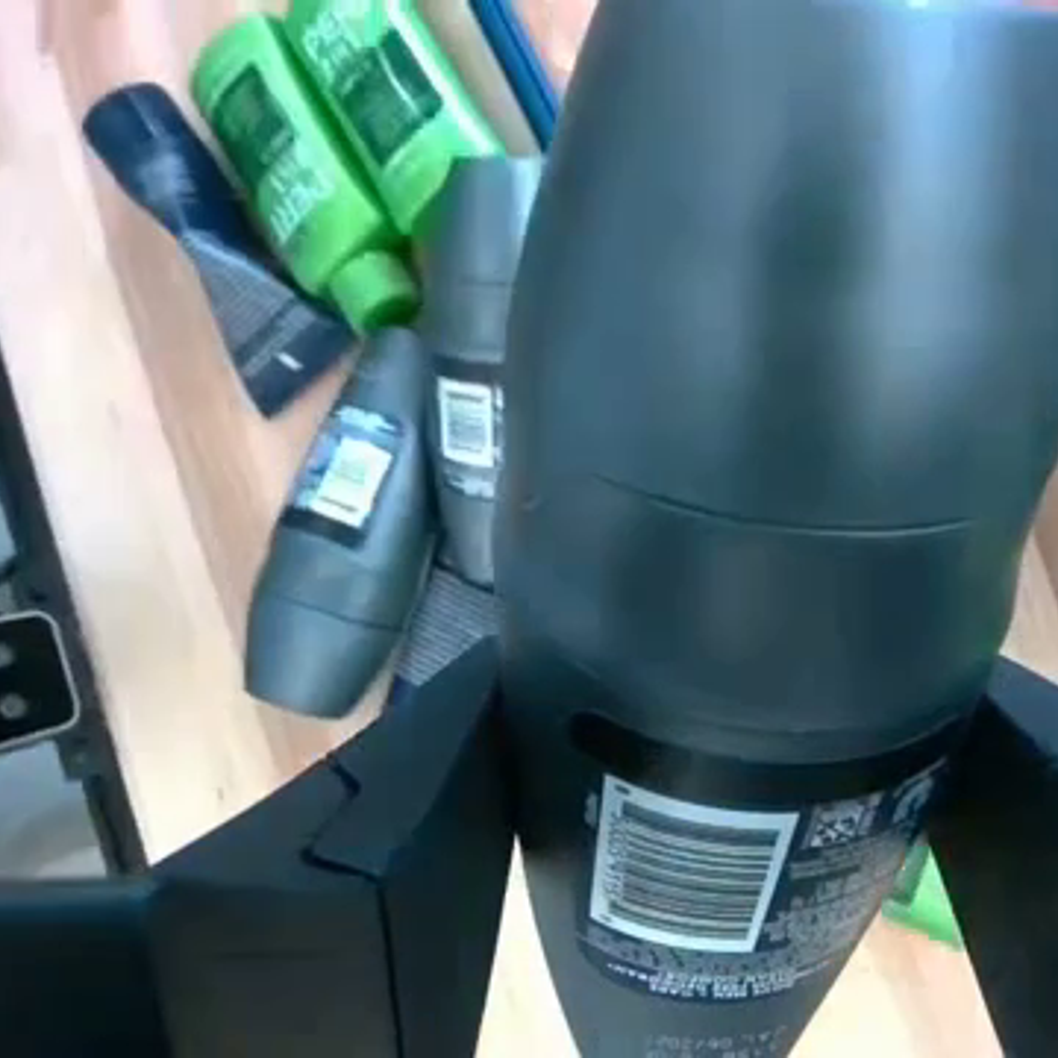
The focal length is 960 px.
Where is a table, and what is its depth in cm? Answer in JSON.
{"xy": [92, 442], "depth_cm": 34.2}
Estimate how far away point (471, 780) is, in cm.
7.9
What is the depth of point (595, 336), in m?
0.066
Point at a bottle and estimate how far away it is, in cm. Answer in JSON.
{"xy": [794, 474], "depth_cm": 6.4}
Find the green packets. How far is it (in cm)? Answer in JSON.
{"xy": [339, 133], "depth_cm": 27.4}
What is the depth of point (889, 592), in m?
0.068
